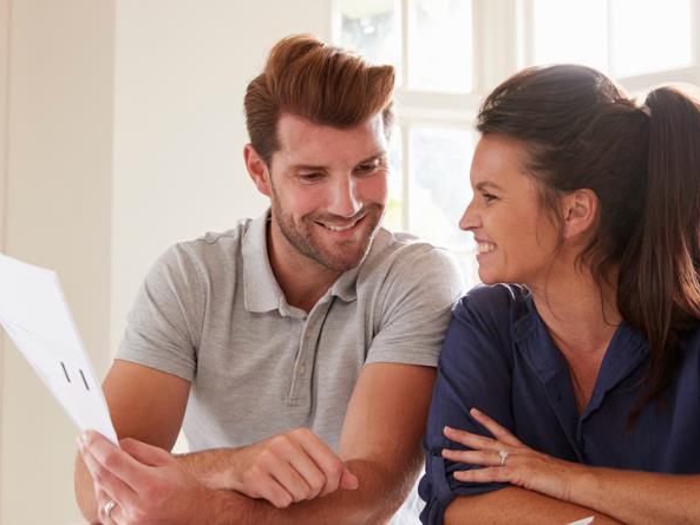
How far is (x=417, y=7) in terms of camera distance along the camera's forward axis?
13.2ft

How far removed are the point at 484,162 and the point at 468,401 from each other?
0.36 m

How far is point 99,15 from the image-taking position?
3.25 metres

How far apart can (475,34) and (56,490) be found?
2.06m

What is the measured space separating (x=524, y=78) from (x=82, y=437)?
0.84 m

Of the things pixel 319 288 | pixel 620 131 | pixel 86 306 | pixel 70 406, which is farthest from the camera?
pixel 86 306

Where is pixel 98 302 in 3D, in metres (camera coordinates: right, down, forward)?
(-0.70, 0.11, 3.17)

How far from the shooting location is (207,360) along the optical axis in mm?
2000

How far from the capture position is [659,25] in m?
3.76

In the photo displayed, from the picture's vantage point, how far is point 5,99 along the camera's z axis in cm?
346

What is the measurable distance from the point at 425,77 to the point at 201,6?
0.90m

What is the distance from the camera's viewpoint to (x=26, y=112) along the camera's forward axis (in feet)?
11.2

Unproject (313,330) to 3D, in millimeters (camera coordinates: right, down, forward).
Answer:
(-63, 117, 1979)

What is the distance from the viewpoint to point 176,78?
3.37m

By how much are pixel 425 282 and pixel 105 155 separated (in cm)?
155

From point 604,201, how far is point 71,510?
6.70ft

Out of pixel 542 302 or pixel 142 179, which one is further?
pixel 142 179

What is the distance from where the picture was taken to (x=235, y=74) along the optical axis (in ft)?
11.6

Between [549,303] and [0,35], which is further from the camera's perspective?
[0,35]

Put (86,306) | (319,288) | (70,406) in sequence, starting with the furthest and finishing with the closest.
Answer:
(86,306)
(319,288)
(70,406)

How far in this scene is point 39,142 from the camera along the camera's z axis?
3362 mm

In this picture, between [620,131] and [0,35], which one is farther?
[0,35]

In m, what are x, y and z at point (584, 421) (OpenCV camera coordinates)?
(0.34, 0.23, 1.69)
